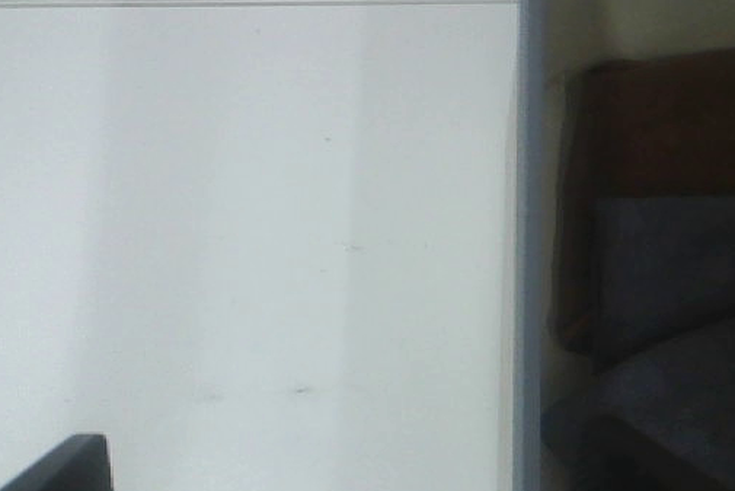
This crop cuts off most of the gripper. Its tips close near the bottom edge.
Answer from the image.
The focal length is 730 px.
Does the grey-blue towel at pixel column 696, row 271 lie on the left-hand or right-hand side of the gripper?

Confirmed: right.

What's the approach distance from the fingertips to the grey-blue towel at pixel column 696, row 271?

The grey-blue towel at pixel column 696, row 271 is 9.4 in ahead.

